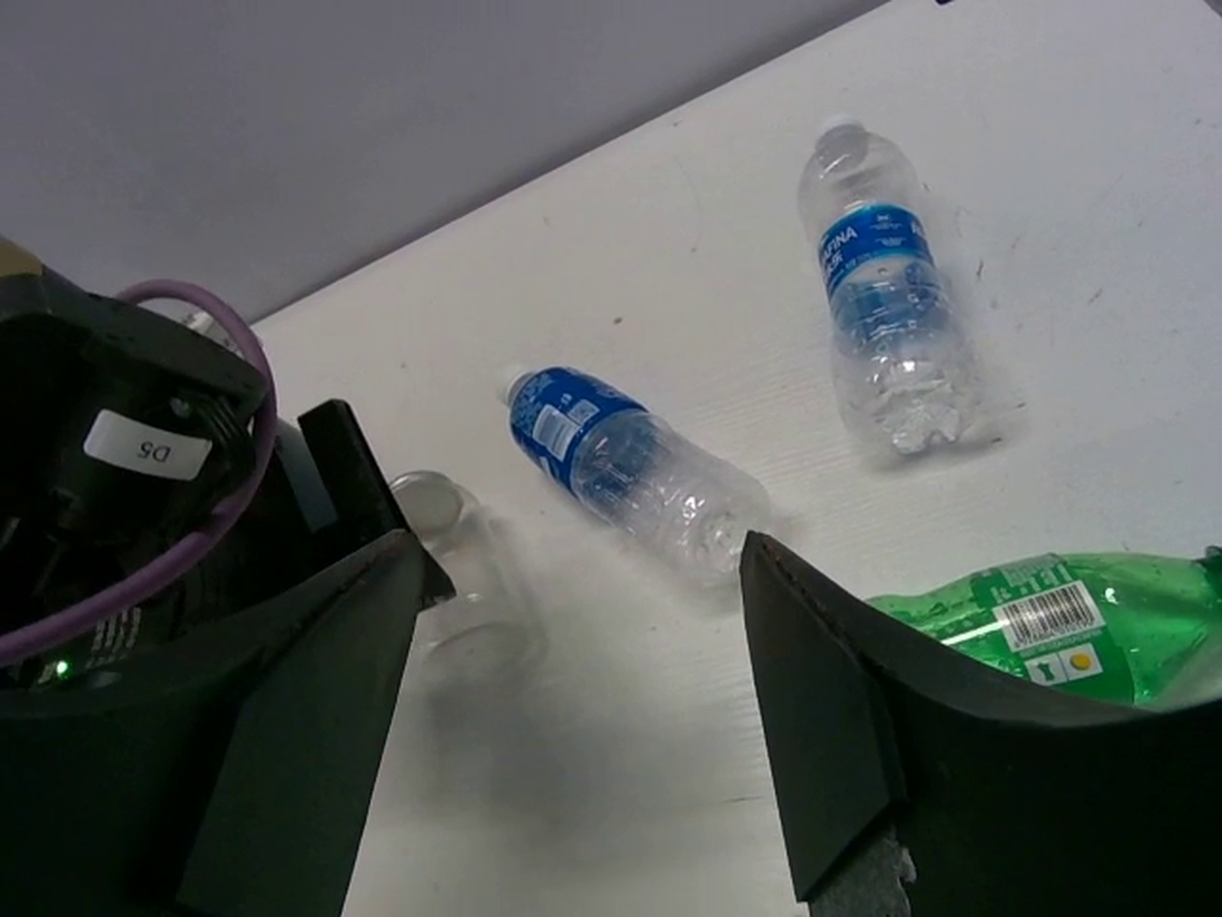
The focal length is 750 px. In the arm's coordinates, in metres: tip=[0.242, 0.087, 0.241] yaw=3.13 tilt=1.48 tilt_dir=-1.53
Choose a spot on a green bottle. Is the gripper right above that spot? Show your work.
Green bottle: pixel (1096, 625)
Where the gripper would land: (854, 771)
Error right in the image ≈ 0.100 m
Error up in the image ≈ 0.027 m
Image right, in the arm's axes = (cos(yaw), sin(yaw)) = (cos(3.13), sin(3.13)) = (-1.000, 0.012)
Image up, in the arm's axes = (-sin(yaw), cos(yaw)) = (-0.012, -1.000)
Move = error right × image right + error up × image up = 0.100 × (-1.000, 0.012) + 0.027 × (-0.012, -1.000) = (-0.100, -0.026) m
Goal = tip + move = (0.242, 0.087) + (-0.100, -0.026) = (0.142, 0.061) m
Distance to move = √((-0.100)² + (-0.026)²) = 0.103 m
Lined up (within 0.02 m)? 0.103 ≥ 0.02, so no
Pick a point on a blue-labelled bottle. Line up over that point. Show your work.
Blue-labelled bottle: pixel (613, 453)
Where the gripper would land: (854, 771)
Error right in the image ≈ -0.088 m
Error up in the image ≈ 0.159 m
Image right, in the arm's axes = (cos(yaw), sin(yaw)) = (cos(3.13), sin(3.13)) = (-1.000, 0.012)
Image up, in the arm's axes = (-sin(yaw), cos(yaw)) = (-0.012, -1.000)
Move = error right × image right + error up × image up = -0.088 × (-1.000, 0.012) + 0.159 × (-0.012, -1.000) = (0.086, -0.160) m
Goal = tip + move = (0.242, 0.087) + (0.086, -0.160) = (0.328, -0.073) m
Distance to move = √(0.086² + (-0.160)²) = 0.182 m
Already lined up (within 0.02 m)? 0.182 ≥ 0.02, so no
